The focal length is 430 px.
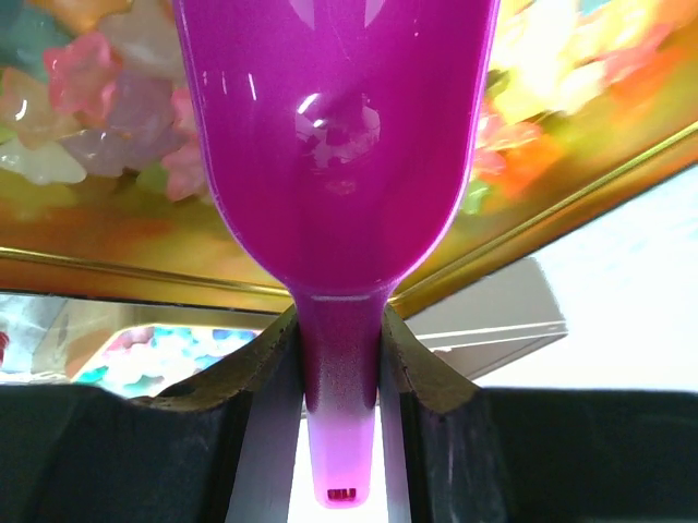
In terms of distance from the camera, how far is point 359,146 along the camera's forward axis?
8.9cm

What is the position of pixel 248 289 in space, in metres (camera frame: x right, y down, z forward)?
(-0.048, 0.013, 0.189)

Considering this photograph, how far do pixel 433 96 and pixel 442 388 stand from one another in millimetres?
58

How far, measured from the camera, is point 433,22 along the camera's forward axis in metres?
0.081

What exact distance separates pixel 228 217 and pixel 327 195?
2.3cm

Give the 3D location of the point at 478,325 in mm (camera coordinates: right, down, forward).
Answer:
(75, 41, 267)

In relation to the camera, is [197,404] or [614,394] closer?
[614,394]

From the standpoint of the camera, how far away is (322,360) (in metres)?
0.115

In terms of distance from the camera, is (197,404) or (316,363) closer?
(197,404)

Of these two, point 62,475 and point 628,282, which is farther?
point 628,282

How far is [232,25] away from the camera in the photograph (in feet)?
0.254

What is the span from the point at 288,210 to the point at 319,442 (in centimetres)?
7.5

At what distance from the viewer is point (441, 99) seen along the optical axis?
8.9 centimetres

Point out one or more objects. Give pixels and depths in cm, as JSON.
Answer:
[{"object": "purple scoop", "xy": [338, 142], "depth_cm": 8.8}]

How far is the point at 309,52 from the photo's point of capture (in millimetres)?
80

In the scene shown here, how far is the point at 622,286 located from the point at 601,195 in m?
0.349

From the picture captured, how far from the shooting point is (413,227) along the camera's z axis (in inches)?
3.87

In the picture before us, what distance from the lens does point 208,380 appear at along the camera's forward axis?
81 millimetres
